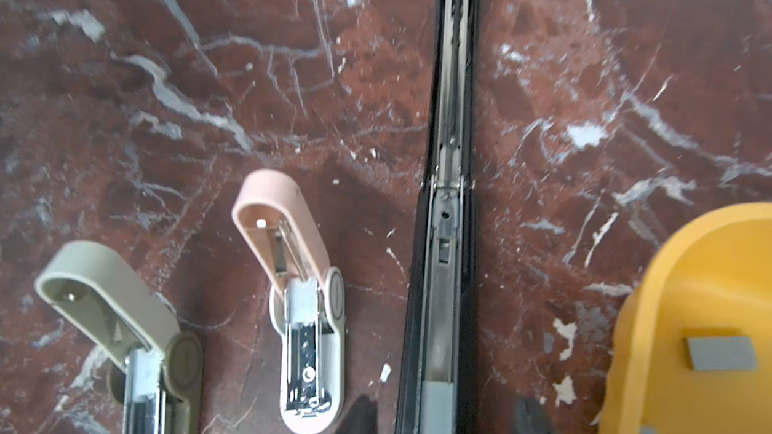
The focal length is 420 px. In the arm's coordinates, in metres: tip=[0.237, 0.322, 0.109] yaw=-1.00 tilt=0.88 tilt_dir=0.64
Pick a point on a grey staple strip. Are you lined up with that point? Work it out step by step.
Grey staple strip: at (435, 422)
Spot straight below the gripper: (452, 397)
Error right in the image ≈ -0.006 m
Error up in the image ≈ -0.008 m
Image right, in the arm's axes = (cos(yaw), sin(yaw)) = (cos(-1.00), sin(-1.00)) = (0.540, -0.841)
Image up, in the arm's axes = (-sin(yaw), cos(yaw)) = (0.841, 0.540)
Move = error right × image right + error up × image up = -0.006 × (0.540, -0.841) + (-0.008) × (0.841, 0.540) = (-0.010, 0.001) m
Goal = tip + move = (0.237, 0.322) + (-0.010, 0.001) = (0.227, 0.323) m
Length of the move = √((-0.010)² + 0.001²) = 0.010 m
Lined up (within 0.02 m)? 0.010 < 0.02, so yes
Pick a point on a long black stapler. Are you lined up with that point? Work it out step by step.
Long black stapler: at (445, 201)
Spot straight below the gripper: (452, 397)
Error right in the image ≈ -0.002 m
Error up in the image ≈ 0.078 m
Image right, in the arm's axes = (cos(yaw), sin(yaw)) = (cos(-1.00), sin(-1.00)) = (0.540, -0.841)
Image up, in the arm's axes = (-sin(yaw), cos(yaw)) = (0.841, 0.540)
Move = error right × image right + error up × image up = -0.002 × (0.540, -0.841) + 0.078 × (0.841, 0.540) = (0.065, 0.044) m
Goal = tip + move = (0.237, 0.322) + (0.065, 0.044) = (0.302, 0.366) m
Length of the move = √(0.065² + 0.044²) = 0.078 m
Lined up (within 0.02 m)? 0.078 ≥ 0.02, so no
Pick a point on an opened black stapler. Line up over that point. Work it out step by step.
Opened black stapler: at (445, 253)
Spot straight below the gripper: (452, 397)
Error right in the image ≈ -0.002 m
Error up in the image ≈ 0.054 m
Image right, in the arm's axes = (cos(yaw), sin(yaw)) = (cos(-1.00), sin(-1.00)) = (0.540, -0.841)
Image up, in the arm's axes = (-sin(yaw), cos(yaw)) = (0.841, 0.540)
Move = error right × image right + error up × image up = -0.002 × (0.540, -0.841) + 0.054 × (0.841, 0.540) = (0.044, 0.031) m
Goal = tip + move = (0.237, 0.322) + (0.044, 0.031) = (0.281, 0.353) m
Length of the move = √(0.044² + 0.031²) = 0.054 m
Lined up before moving (within 0.02 m)? 0.054 ≥ 0.02, so no
